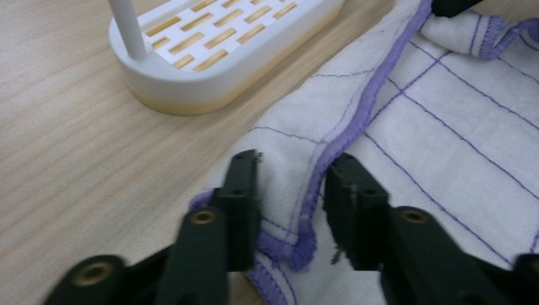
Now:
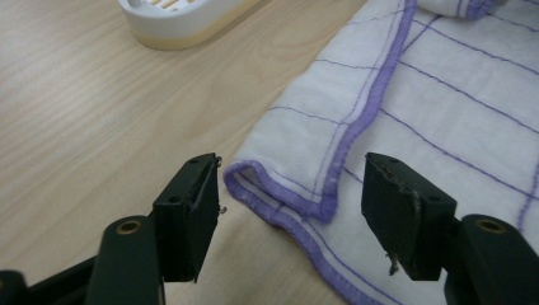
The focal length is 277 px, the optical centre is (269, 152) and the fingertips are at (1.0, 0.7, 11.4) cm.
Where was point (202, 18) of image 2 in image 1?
[227, 82]
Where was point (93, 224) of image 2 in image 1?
out of view
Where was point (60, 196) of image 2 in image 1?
out of view
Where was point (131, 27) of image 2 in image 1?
[127, 80]
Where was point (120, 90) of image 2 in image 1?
[109, 176]
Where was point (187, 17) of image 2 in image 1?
[208, 82]
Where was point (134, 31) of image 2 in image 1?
[131, 85]
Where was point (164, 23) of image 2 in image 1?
[178, 88]
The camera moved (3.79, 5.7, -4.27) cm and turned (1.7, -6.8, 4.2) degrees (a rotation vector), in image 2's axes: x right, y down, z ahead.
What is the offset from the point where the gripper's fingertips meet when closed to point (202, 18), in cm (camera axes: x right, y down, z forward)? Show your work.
Same point in image 1: (227, 82)
Lens distortion: small
Without the rotation = (227, 82) rotated by (-1.7, 6.8, -4.2) degrees = (256, 93)
Disparity in y = 93 - 18 = 75 px
Pixels from centre = 93 - 152 = -59 px
Depth = (focal length * move down - pixels from centre * move ahead) / disparity = (277 * 5.7 - (-59) * (-4.27)) / 75 = (1578.9 - 251.93) / 75 = 1326.97 / 75 = 17.7 cm
Right of the camera = (x - centre x) * depth / focal length = (202 - 269) * 17.7 / 277 = -4.3 cm
Down from the camera = (y - centre y) * depth / focal length = (18 - 152) * 17.7 / 277 = -8.6 cm
From the fingertips = (right, down, depth) - fingertips = (-4.3, -8.6, 17.7) - (1.0, 0.7, 11.4) = (-5.3, -9.3, 6.3) cm
Between the fingers? no
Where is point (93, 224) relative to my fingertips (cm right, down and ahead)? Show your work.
Same point in image 1: out of view, so can't triangulate
Estimated depth ≈ 12.7 cm
Right of the camera = (x - centre x) * depth / focal length = (93 - 269) * 12.7 / 277 = -8.1 cm
Down from the camera = (y - centre y) * depth / focal length = (224 - 152) * 12.7 / 277 = 3.3 cm
From the fingertips = (right, down, depth) - fingertips = (-8.1, 3.3, 12.7) - (1.0, 0.7, 11.4) = (-9.1, 2.6, 1.3) cm
Between the fingers? no
